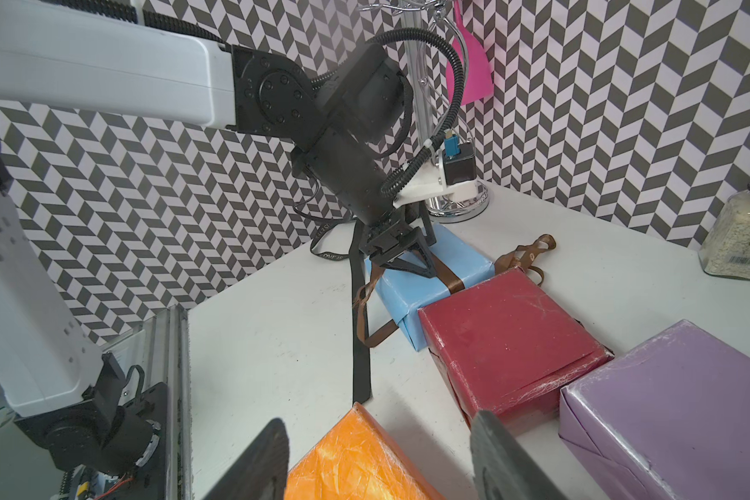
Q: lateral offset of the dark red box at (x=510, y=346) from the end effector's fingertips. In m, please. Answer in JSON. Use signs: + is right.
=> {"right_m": 0.143}
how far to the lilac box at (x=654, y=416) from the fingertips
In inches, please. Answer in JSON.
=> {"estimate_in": 9.9}
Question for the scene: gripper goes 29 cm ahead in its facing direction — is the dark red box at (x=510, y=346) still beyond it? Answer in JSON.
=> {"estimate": false}
